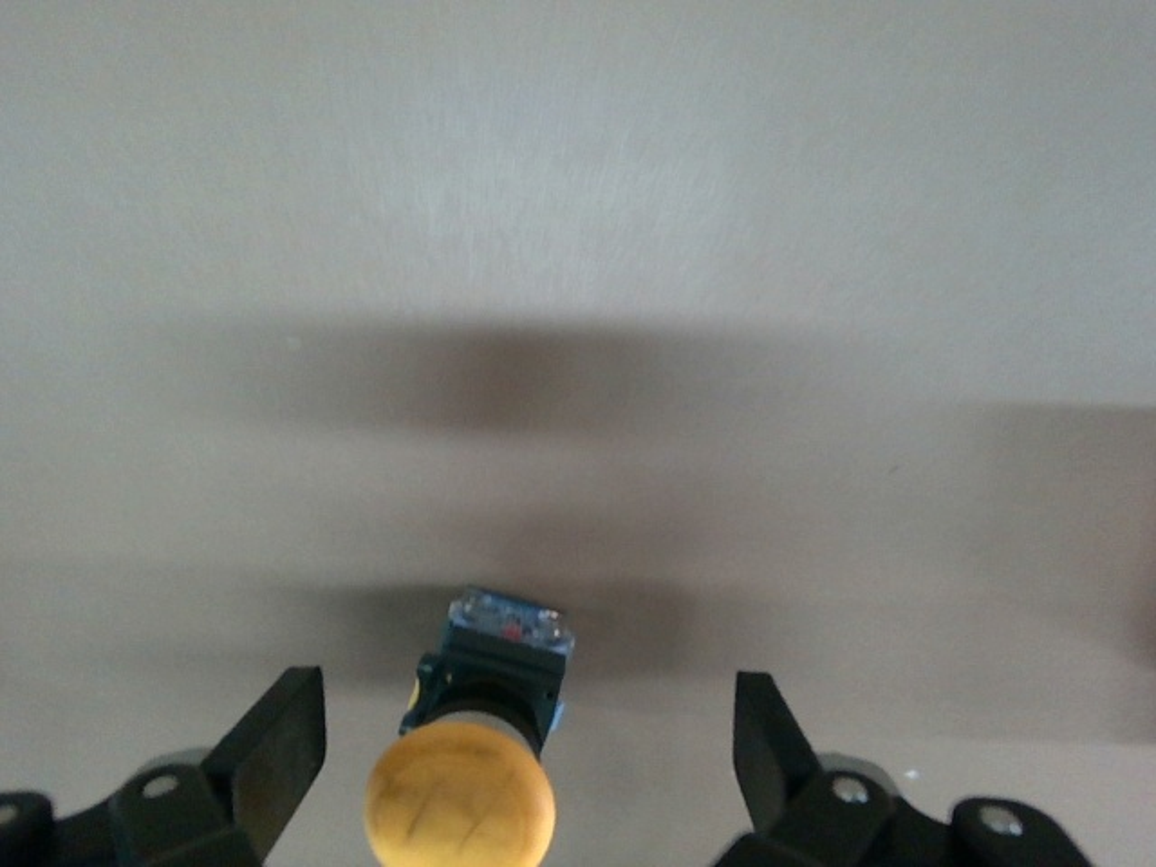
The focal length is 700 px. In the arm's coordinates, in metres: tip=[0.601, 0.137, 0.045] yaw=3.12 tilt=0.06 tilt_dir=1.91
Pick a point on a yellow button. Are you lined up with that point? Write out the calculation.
Yellow button: at (459, 795)
Where the gripper would land: (540, 629)
Offset right in the picture ≈ -0.015 m
Offset up in the picture ≈ -0.005 m
Picture right, in the arm's axes = (cos(yaw), sin(yaw)) = (cos(3.12), sin(3.12)) = (-1.000, 0.022)
Picture up, in the arm's axes = (-sin(yaw), cos(yaw)) = (-0.022, -1.000)
Move = offset right × picture right + offset up × picture up = -0.015 × (-1.000, 0.022) + (-0.005) × (-0.022, -1.000) = (0.015, 0.005) m
Target = tip + move = (0.601, 0.137) + (0.015, 0.005) = (0.616, 0.142) m
Length of the move = √(0.015² + 0.005²) = 0.016 m
Lined up (within 0.02 m)? 0.016 < 0.02, so yes
